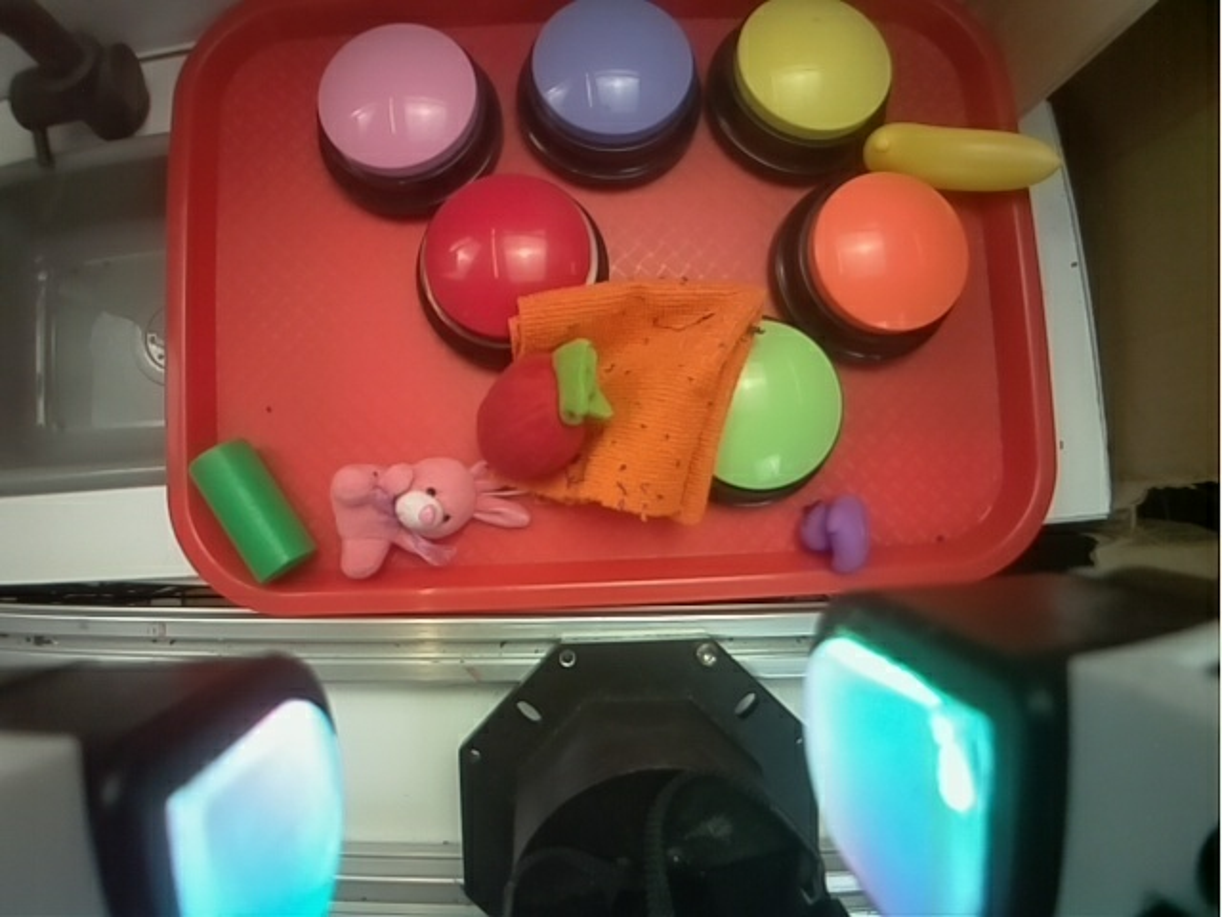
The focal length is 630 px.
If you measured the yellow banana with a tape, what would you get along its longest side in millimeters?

About 86 mm

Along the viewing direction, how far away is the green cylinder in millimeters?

About 258 mm

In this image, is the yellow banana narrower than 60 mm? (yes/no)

Yes

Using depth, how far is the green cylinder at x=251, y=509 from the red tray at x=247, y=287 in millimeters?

About 106 mm

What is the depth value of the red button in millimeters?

About 246 mm

